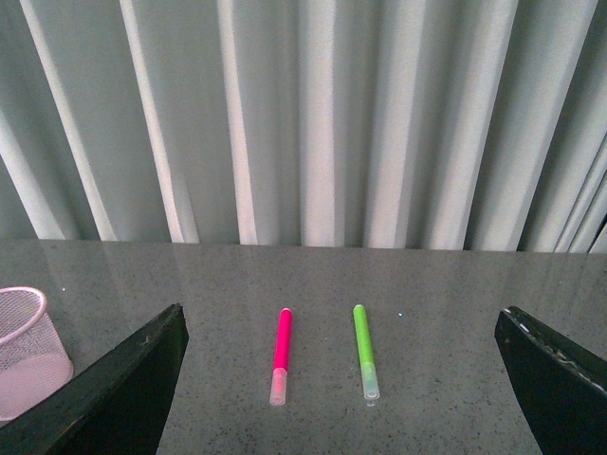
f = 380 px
**how much to move the arm left or right and up or down so it lines up with the pink pen
Round it. Reply in plain English.**
You'd go 3 cm left and 26 cm down.

**How much does the wrist need to advance for the fingertips to be even with the pink pen? Round it. Reply in plain English.**
Estimated 25 cm.

